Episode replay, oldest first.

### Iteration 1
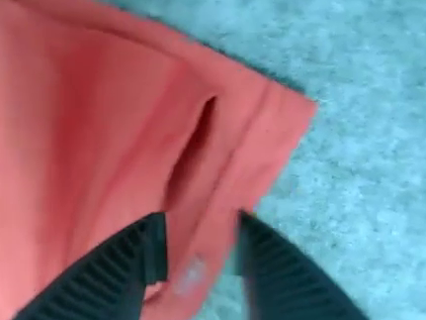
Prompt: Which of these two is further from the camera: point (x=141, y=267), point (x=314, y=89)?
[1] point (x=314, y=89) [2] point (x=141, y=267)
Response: 1


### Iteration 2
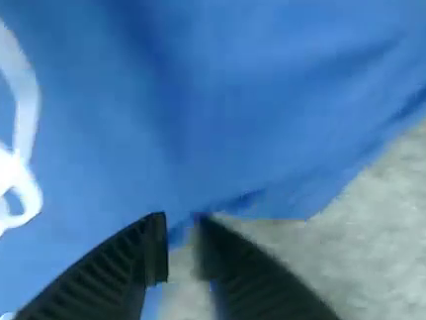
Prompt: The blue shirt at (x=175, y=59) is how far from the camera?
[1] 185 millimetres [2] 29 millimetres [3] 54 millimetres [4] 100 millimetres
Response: 1

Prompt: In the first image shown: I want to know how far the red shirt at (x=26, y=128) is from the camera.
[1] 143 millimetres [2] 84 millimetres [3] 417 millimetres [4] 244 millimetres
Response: 1

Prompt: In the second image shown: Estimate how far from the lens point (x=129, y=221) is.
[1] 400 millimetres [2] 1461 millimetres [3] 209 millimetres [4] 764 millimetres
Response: 3

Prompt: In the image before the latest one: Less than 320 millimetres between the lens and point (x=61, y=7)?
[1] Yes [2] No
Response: 1

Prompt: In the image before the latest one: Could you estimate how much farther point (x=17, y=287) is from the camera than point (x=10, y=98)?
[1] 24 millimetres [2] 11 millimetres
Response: 1

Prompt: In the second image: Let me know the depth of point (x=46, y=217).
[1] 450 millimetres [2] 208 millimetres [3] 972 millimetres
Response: 2

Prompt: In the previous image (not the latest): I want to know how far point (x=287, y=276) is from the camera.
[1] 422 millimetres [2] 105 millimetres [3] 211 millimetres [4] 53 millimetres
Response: 2

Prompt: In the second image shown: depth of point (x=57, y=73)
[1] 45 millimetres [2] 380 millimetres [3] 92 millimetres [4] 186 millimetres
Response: 4

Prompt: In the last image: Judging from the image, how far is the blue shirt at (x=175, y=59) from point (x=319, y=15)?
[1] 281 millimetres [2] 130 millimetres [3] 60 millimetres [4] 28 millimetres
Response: 3

